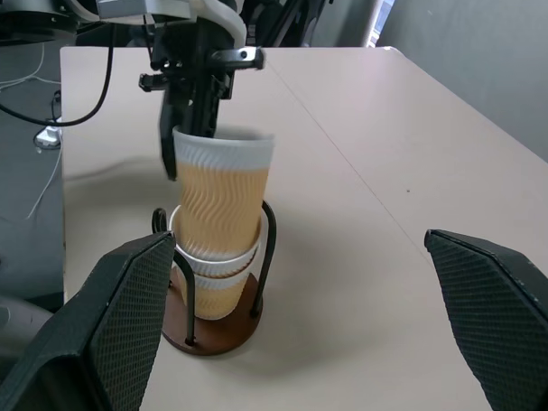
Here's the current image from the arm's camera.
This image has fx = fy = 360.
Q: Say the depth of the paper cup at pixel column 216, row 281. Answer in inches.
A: 10.6 inches.
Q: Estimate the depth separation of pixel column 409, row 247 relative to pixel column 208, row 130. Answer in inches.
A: 7.9 inches.
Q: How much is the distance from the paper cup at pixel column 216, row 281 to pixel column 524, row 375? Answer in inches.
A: 8.8 inches.
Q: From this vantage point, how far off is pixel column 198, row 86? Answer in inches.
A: 9.6 inches.
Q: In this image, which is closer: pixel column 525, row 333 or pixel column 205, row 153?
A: Pixel column 525, row 333.
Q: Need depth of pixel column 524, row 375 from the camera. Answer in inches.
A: 2.6 inches.
